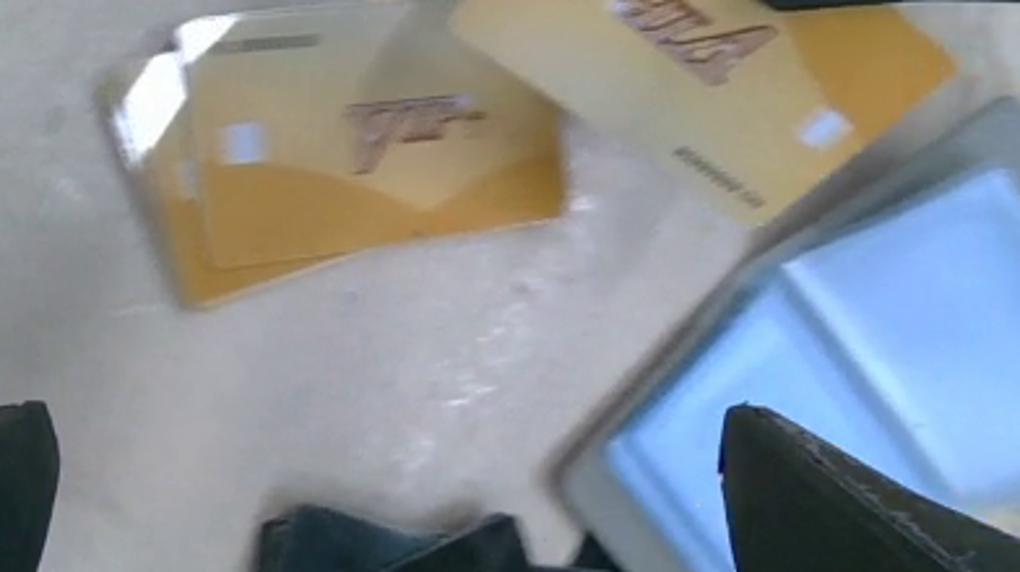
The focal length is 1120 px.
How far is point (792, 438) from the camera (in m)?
0.125
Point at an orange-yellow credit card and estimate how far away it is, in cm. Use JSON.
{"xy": [373, 139], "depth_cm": 25.3}
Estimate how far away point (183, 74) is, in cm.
24.0
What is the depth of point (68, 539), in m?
0.241
